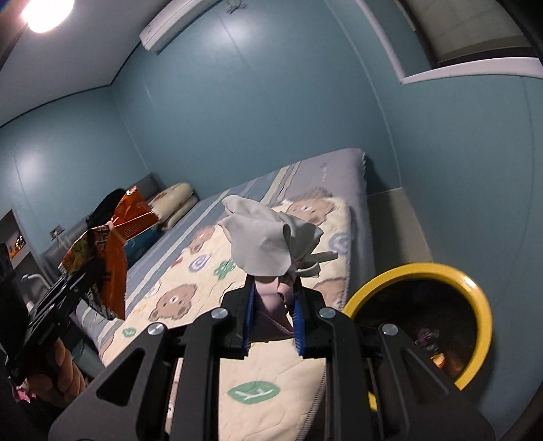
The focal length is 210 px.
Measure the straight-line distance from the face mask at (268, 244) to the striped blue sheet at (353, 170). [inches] approximately 45.7 in
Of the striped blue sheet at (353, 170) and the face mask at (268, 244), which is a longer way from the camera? the striped blue sheet
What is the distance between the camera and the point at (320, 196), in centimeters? approximately 84.4 cm
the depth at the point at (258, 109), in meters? approximately 1.614 m
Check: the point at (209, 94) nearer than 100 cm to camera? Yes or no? no
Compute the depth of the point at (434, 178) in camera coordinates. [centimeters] approximately 61.8 cm
